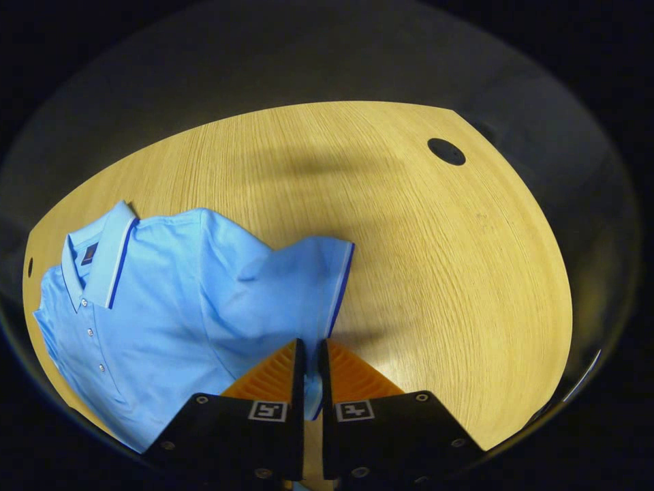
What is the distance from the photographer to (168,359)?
0.362 feet

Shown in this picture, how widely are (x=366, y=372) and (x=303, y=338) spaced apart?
0.051 metres

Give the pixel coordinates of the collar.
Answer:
[102,256]

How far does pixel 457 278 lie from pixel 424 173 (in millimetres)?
118

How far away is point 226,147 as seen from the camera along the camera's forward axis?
7.58 inches

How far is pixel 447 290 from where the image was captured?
0.148m

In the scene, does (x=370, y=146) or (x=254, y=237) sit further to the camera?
(x=370, y=146)

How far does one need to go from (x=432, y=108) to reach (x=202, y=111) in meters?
0.346

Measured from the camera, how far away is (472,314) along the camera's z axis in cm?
14.1

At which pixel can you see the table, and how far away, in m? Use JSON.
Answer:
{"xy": [449, 273], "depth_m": 0.154}

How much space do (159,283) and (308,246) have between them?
4.84 inches

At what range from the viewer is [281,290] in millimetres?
141

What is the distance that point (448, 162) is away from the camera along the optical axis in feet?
0.673

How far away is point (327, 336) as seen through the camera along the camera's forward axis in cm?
13.2

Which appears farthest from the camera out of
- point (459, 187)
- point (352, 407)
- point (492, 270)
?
point (459, 187)

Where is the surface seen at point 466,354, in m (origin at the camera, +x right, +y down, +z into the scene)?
(0.115, 0.097, 0.128)

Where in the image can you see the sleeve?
[306, 286]

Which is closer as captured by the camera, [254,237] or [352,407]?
[352,407]

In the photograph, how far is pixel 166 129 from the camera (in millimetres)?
193

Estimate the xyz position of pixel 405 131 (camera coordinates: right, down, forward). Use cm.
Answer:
(9.8, -15.7, 22.0)
